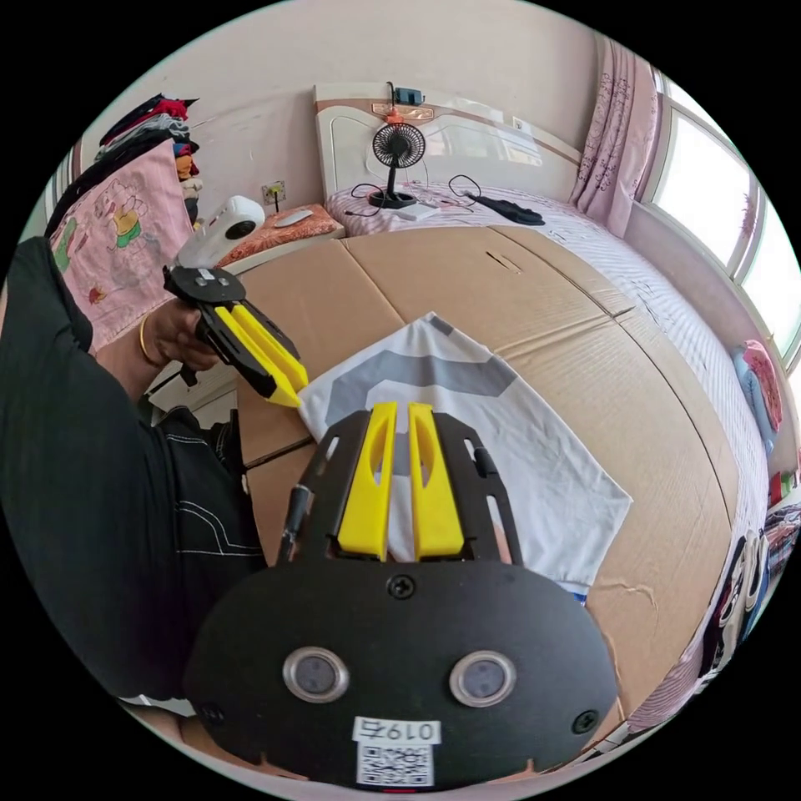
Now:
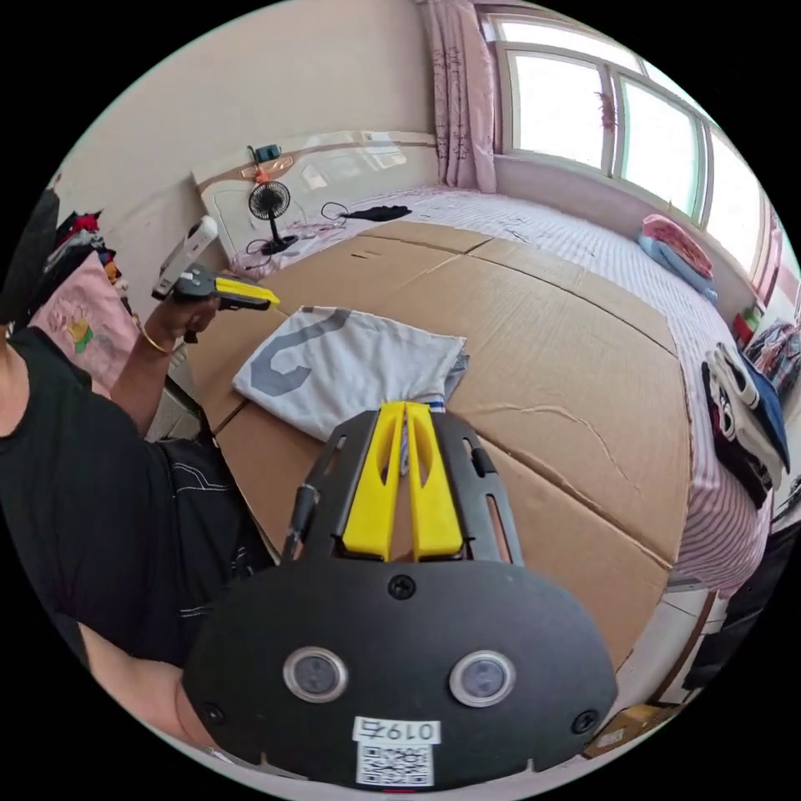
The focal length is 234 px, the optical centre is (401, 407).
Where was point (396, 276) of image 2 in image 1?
[546, 317]
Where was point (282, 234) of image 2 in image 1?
[397, 189]
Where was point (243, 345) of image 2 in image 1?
[321, 327]
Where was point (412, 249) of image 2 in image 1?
[559, 281]
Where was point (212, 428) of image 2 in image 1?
[247, 452]
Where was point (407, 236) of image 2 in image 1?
[547, 256]
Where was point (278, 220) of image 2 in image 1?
[399, 171]
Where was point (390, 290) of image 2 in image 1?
[540, 339]
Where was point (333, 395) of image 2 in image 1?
hidden
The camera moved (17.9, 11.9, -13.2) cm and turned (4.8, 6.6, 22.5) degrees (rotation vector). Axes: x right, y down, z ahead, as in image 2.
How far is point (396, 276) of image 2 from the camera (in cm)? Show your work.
Match in image 1: (546, 317)
Lens distortion: too large to triangulate
Depth ≈ 59.5 cm
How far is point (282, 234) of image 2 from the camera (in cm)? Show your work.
Match in image 1: (397, 189)
Lens distortion: too large to triangulate
Depth ≈ 102.4 cm
